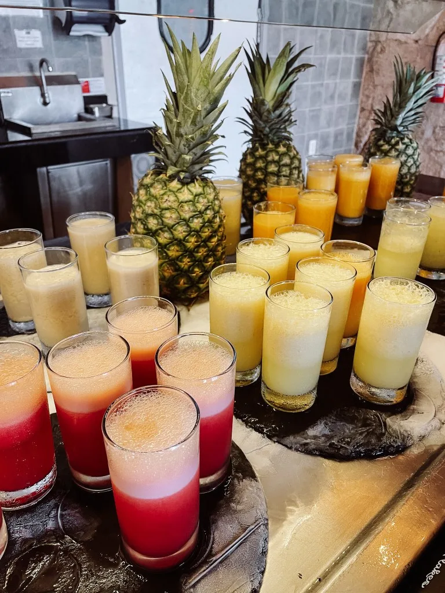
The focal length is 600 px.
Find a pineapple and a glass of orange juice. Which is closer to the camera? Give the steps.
Pineapple: at (184, 175), depth ~ 72.9 cm
Glass of orange juice: at (360, 285), depth ~ 65.5 cm
Comparison: 65.5 < 72.9
Closer to the camera: glass of orange juice
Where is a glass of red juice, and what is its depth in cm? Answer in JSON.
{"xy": [155, 474], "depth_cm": 43.2}
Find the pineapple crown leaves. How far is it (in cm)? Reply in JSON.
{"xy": [192, 110], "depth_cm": 69.5}
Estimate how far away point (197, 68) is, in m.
0.687
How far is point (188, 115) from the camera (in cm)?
70.0
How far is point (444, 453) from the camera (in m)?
0.547
